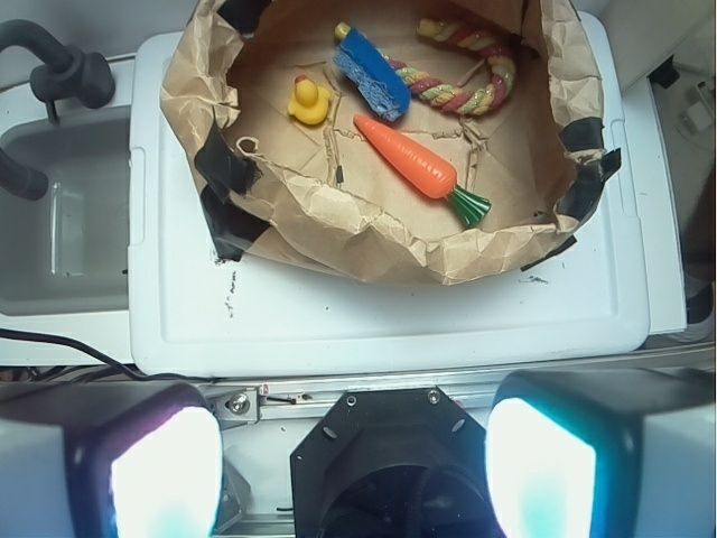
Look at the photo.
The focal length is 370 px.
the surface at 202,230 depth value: 29.5 cm
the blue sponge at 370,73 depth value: 27.2 cm
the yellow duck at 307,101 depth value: 28.1 cm
